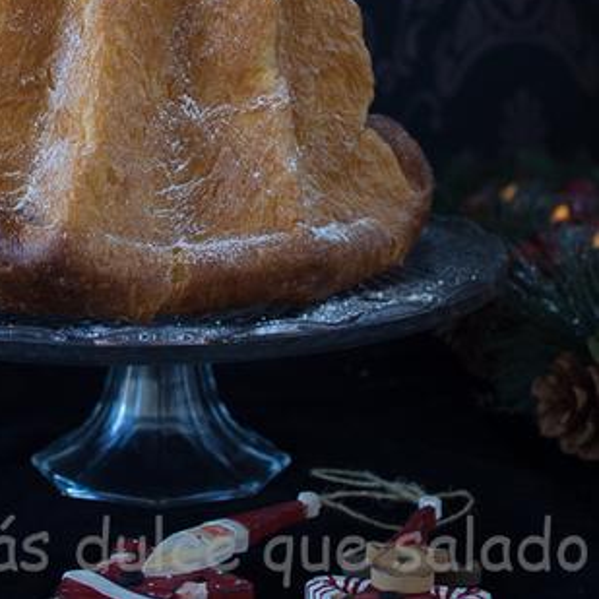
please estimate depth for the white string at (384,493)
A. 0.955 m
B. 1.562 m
A. 0.955 m
